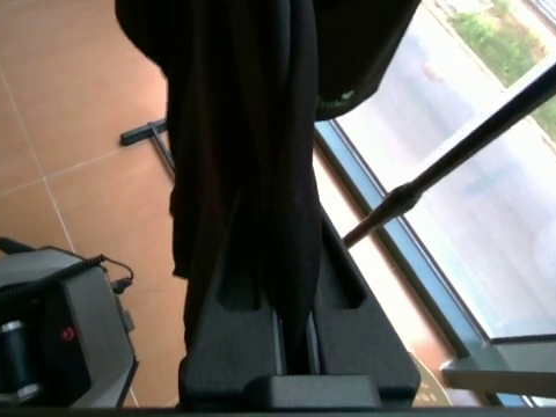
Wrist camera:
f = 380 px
1. I'm checking: the spot at pixel (275, 61) further than 5 centimeters from the camera? Answer in JSON.
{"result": true}
2. i need the depth for the spot at pixel (503, 306)
[cm] Answer in JSON.
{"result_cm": 117.4}
3. Is the spot at pixel (397, 206) nearer the camera than the spot at pixel (453, 371), or is it the reverse? Answer in JSON.
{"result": "spot at pixel (397, 206)"}
